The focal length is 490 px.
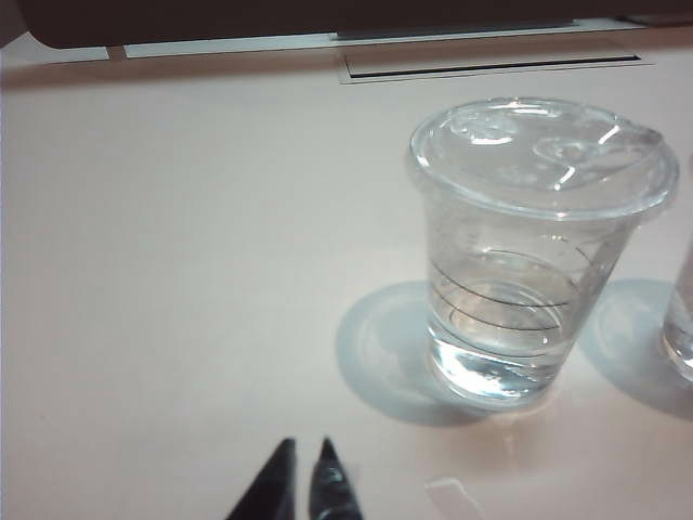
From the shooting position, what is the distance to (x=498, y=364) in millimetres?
218

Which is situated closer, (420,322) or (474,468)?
(474,468)

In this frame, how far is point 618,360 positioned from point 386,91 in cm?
41.3

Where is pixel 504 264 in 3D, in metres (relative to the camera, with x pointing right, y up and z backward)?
(0.054, -0.001, -0.178)

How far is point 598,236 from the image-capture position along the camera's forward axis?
164 mm

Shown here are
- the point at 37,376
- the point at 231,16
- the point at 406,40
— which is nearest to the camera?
the point at 37,376

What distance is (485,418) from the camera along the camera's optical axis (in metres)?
0.235

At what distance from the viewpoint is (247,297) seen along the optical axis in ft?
1.005

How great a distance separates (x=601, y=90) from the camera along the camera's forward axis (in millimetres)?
556

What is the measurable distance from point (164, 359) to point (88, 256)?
124 mm

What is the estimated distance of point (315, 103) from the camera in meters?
0.552

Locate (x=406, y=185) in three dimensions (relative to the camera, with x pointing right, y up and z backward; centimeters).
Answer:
(4.2, 6.2, -40.6)

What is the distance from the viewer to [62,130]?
51.2 cm

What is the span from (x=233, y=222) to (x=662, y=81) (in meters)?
0.523

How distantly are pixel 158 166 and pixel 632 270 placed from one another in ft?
1.274

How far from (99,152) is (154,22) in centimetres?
29.6

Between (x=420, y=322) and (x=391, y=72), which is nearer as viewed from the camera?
(x=420, y=322)

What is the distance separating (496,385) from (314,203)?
216mm

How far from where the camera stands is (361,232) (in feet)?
1.169

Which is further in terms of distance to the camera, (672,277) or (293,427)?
(672,277)

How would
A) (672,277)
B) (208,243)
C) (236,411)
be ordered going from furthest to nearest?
(208,243), (672,277), (236,411)

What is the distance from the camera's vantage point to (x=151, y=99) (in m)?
0.575

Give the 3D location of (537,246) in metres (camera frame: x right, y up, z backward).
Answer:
(0.062, 0.005, -0.168)
